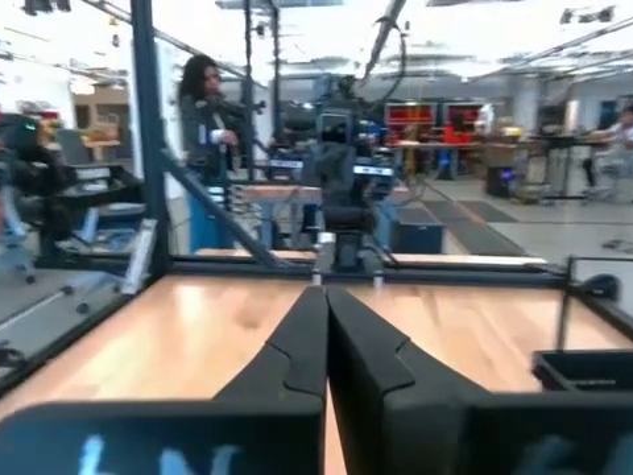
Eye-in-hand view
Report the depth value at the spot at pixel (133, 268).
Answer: 0.74 m.
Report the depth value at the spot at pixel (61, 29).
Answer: 4.32 m.
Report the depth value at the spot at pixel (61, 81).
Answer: 4.43 m.
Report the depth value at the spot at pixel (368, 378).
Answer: 0.07 m.
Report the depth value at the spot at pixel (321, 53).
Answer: 4.55 m.
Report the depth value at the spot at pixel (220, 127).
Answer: 2.38 m.
